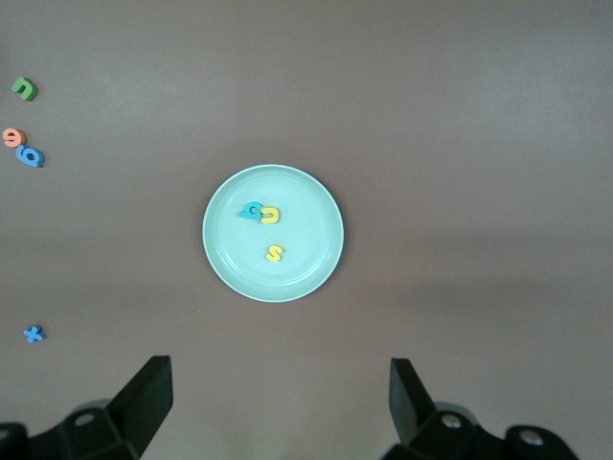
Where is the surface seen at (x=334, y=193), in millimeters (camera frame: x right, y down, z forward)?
(37, -55, 532)

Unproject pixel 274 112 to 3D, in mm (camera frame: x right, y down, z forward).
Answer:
(-48, -164, 511)

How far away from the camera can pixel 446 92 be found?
499 millimetres

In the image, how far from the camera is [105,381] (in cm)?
61.1

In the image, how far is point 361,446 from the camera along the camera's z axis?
2.049ft

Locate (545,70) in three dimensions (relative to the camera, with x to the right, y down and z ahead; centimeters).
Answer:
(31.5, -21.5, 48.9)

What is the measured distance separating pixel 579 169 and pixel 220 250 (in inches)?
20.59

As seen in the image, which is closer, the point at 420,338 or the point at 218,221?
the point at 218,221

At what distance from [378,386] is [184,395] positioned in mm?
321

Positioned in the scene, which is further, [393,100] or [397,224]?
[397,224]

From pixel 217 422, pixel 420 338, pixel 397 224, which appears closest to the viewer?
pixel 397 224

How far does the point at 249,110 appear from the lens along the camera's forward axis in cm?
51.1

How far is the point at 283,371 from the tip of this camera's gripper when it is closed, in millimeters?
464

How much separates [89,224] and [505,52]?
0.64 m

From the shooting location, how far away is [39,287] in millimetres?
578

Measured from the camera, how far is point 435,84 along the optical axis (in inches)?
19.58

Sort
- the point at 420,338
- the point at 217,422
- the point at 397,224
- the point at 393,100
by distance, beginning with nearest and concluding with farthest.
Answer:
the point at 393,100 → the point at 397,224 → the point at 420,338 → the point at 217,422

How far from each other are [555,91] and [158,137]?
54.8 cm

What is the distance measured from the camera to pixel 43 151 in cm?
53.1

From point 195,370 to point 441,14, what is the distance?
633 millimetres

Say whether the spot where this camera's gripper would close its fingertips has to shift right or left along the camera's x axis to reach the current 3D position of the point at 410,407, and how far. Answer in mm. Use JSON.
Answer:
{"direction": "right", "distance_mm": 43}

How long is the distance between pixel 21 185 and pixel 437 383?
2.320 ft

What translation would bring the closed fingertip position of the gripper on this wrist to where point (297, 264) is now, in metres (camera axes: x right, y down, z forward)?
(-0.006, -0.012, 0.386)

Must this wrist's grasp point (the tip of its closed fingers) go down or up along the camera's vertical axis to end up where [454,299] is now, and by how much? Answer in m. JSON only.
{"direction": "down", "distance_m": 0.044}

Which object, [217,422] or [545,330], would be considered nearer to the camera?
[545,330]

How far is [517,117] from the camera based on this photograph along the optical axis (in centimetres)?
50.3

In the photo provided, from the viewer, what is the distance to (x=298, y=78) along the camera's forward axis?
50.0 cm
